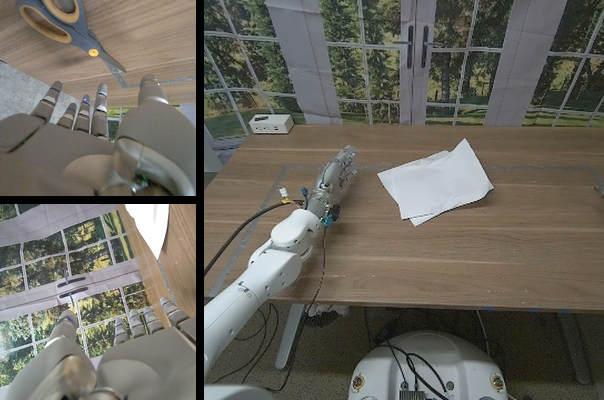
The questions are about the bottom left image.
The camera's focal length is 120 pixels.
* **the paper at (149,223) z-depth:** 8.0 in
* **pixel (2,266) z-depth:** 25.5 in
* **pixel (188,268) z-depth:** 5.5 in
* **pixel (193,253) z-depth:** 4.8 in
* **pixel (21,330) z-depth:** 22.3 in
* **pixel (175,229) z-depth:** 5.7 in
